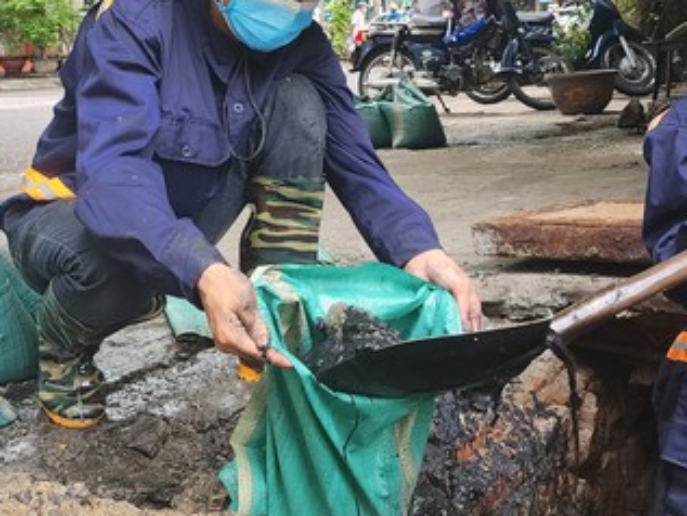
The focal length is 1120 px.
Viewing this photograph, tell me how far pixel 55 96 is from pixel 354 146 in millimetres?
13535

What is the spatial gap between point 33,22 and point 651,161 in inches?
728

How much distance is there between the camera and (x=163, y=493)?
2.43 m

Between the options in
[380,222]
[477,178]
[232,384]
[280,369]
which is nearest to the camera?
[280,369]

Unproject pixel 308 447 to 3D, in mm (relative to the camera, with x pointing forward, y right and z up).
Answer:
(2132, -67, -363)

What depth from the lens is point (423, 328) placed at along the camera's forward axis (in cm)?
227

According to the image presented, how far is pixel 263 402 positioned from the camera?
216 centimetres

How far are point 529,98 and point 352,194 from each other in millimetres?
8729

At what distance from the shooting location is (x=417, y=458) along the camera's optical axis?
2294mm

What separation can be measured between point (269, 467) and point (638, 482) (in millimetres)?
2143

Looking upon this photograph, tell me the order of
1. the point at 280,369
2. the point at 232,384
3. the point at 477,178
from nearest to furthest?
the point at 280,369, the point at 232,384, the point at 477,178

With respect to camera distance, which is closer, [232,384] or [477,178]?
[232,384]

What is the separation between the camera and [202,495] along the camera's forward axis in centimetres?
239

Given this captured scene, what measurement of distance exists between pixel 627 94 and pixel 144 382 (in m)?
8.64

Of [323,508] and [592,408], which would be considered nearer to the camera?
[323,508]

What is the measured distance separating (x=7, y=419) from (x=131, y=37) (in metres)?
0.97

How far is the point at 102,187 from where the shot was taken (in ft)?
7.02

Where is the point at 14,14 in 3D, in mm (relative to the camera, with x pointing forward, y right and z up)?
(19299, -5672, 4189)

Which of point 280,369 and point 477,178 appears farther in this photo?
point 477,178

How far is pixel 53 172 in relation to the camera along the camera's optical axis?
104 inches

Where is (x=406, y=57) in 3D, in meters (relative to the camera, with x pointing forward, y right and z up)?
(12.32, 0.68, 2.19)

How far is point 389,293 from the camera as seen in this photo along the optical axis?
2.33 metres

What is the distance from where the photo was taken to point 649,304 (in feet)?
9.87
